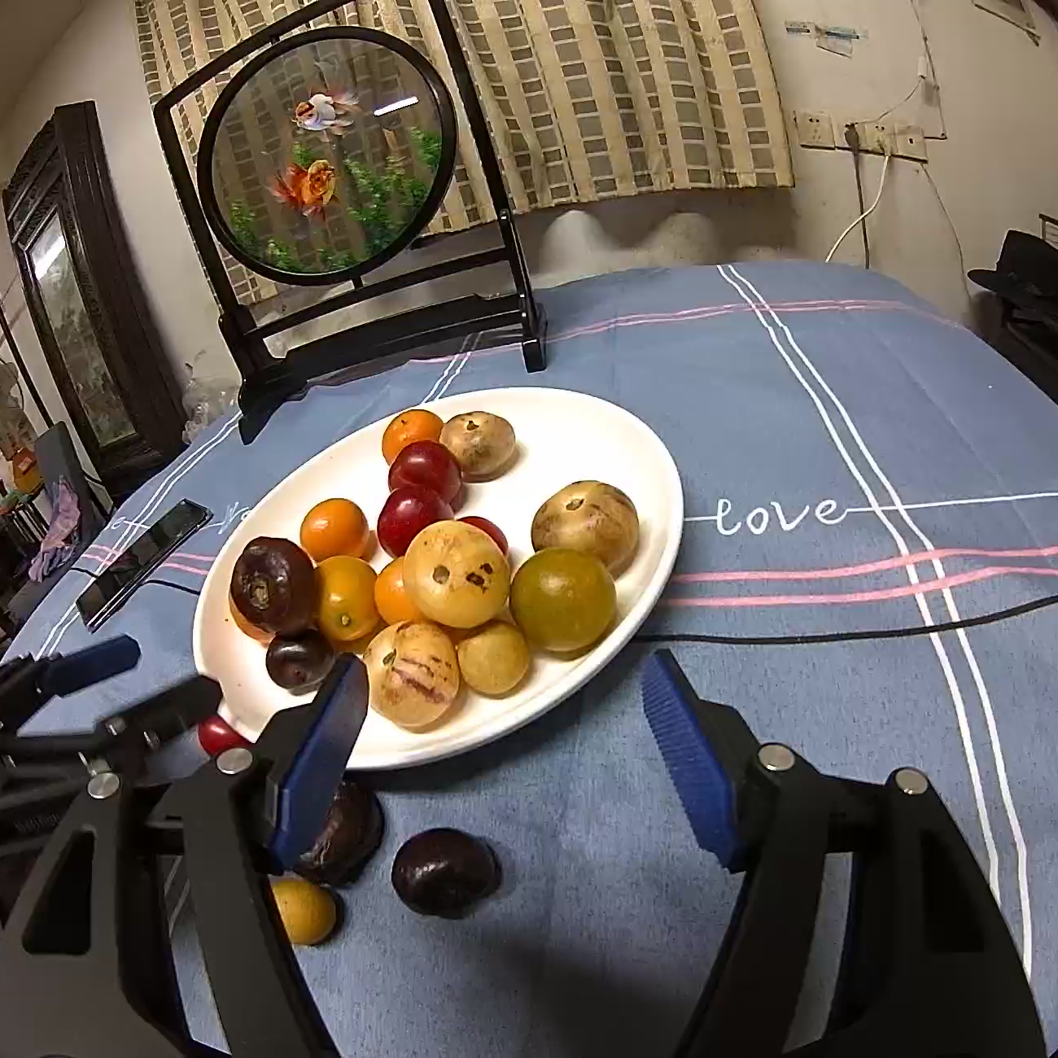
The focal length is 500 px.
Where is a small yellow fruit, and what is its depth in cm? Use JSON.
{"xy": [309, 912], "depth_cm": 11.7}
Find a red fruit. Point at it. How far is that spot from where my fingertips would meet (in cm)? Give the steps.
Where the fingertips would meet: pixel (513, 668), depth ≈ 12.9 cm
Red fruit: pixel (413, 509), depth ≈ 23.2 cm
Forward = object depth - fingertip depth = 23.2 - 12.9 = 10.3 cm
Right of the fingertips ≈ -4.6 cm
Down from the fingertips ≈ -4.7 cm
Distance = √(forward² + right² + down²) = √(10.3² + (-4.6)² + (-4.7)²) = 12.2 cm
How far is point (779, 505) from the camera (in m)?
0.216
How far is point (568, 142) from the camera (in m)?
0.752
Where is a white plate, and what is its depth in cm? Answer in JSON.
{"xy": [571, 435], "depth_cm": 28.7}
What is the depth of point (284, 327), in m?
0.501
